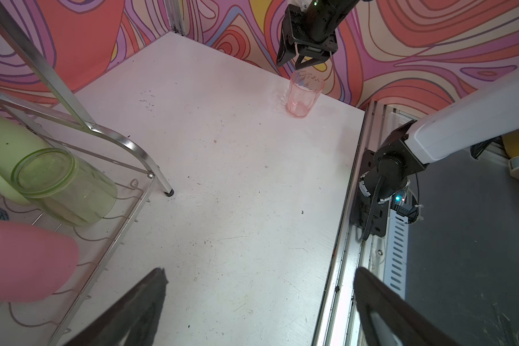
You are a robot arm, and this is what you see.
Distance of the dish rack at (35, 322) from the lens?
(a) 0.574 m
(b) 0.276 m
Answer: (b) 0.276 m
Identify whether the end effector should move up or down in the wrist image to point at the dish rack.
(a) up
(b) down
Answer: (b) down
Robot, how far forward along the gripper's axis is the pink tumbler at (30, 257) from your fingertips?
(a) 0.089 m
(b) 0.046 m
(c) 0.024 m
(d) 0.171 m
Answer: (a) 0.089 m
